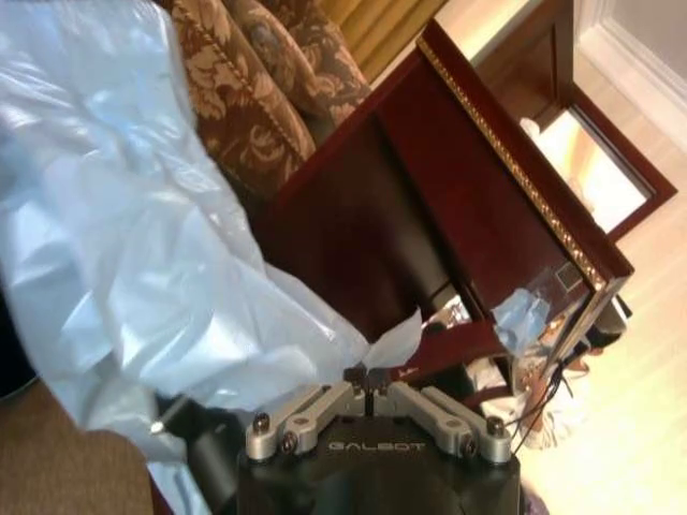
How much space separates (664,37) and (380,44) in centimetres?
207.8

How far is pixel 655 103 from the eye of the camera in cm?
254.5

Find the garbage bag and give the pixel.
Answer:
[140,247]

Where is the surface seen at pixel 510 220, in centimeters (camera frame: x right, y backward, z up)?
(25.6, -55.1, 4.9)

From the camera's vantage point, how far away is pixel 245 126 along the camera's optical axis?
0.93 metres

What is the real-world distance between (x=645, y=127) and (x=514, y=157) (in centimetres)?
283.2

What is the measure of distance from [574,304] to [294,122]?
0.86m

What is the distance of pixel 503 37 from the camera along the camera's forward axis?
2277 millimetres

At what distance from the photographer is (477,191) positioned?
583 mm

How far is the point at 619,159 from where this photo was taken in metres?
2.59

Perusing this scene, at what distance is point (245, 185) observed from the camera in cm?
102.5

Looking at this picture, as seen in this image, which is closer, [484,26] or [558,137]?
[484,26]

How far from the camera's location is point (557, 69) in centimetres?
256.6

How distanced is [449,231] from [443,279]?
91.7 centimetres

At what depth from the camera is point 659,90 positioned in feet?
8.35

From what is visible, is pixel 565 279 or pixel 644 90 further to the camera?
pixel 644 90

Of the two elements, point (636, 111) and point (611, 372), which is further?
point (636, 111)

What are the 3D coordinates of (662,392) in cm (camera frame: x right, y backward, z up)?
(201.2, -222.1, -62.8)
